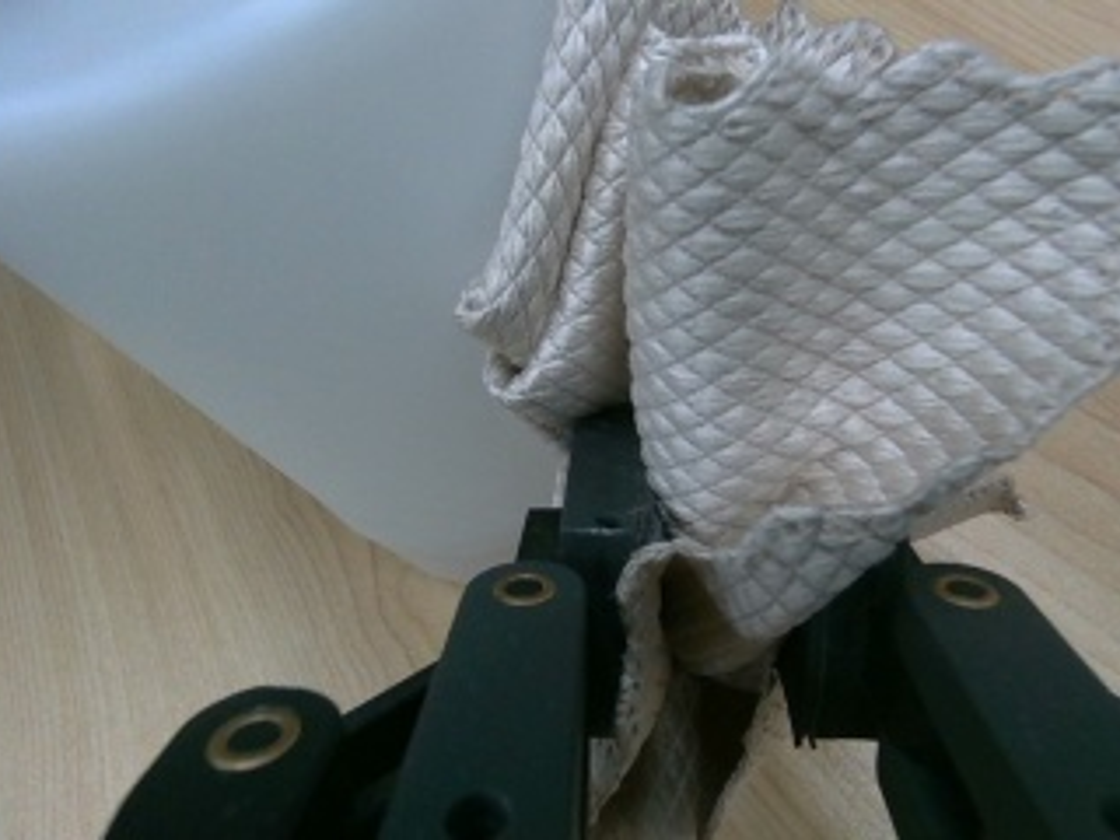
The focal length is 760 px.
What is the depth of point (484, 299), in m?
0.078
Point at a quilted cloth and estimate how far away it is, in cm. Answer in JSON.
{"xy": [831, 232], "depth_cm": 5.8}
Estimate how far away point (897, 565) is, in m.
0.075
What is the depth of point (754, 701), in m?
0.088
